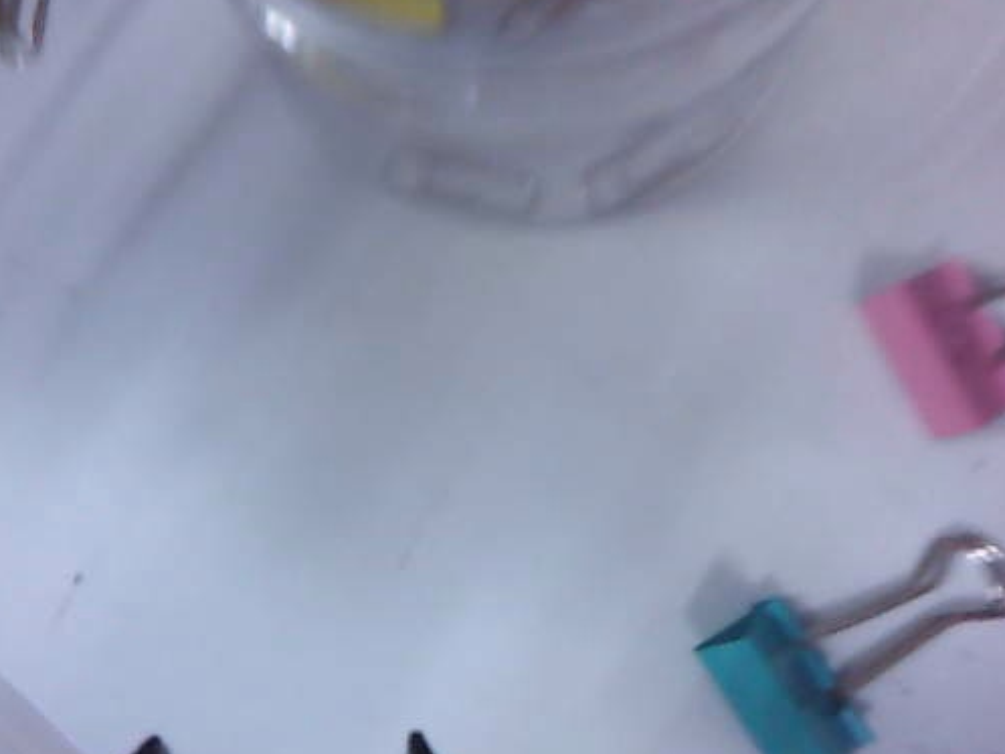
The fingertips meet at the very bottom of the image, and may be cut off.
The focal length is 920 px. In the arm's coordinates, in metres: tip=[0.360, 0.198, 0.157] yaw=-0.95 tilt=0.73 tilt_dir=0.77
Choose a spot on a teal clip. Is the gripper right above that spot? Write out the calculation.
Teal clip: at (783, 698)
Spot straight below the gripper: (383, 665)
Offset right in the picture ≈ 0.062 m
Offset up in the picture ≈ 0.000 m
Picture right, in the arm's axes = (cos(yaw), sin(yaw)) = (cos(-0.95), sin(-0.95)) = (0.582, -0.813)
Picture up, in the arm's axes = (-sin(yaw), cos(yaw)) = (0.813, 0.582)
Move = offset right * picture right + offset up * picture up = 0.062 * (0.582, -0.813) + 0.000 * (0.813, 0.582) = (0.036, -0.050) m
Target = tip + move = (0.360, 0.198) + (0.036, -0.050) = (0.396, 0.148) m
Distance to move = sqrt(0.036^2 + (-0.050)^2) = 0.062 m
Lined up (within 0.02 m)? 0.062 >= 0.02, so no
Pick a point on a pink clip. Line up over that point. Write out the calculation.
Pink clip: at (945, 350)
Spot straight below the gripper: (383, 665)
Offset right in the picture ≈ 0.089 m
Offset up in the picture ≈ 0.053 m
Picture right, in the arm's axes = (cos(yaw), sin(yaw)) = (cos(-0.95), sin(-0.95)) = (0.582, -0.813)
Picture up, in the arm's axes = (-sin(yaw), cos(yaw)) = (0.813, 0.582)
Move = offset right * picture right + offset up * picture up = 0.089 * (0.582, -0.813) + 0.053 * (0.813, 0.582) = (0.095, -0.042) m
Target = tip + move = (0.360, 0.198) + (0.095, -0.042) = (0.455, 0.156) m
Distance to move = sqrt(0.095^2 + (-0.042)^2) = 0.104 m
Lined up already (within 0.02 m)? 0.104 >= 0.02, so no
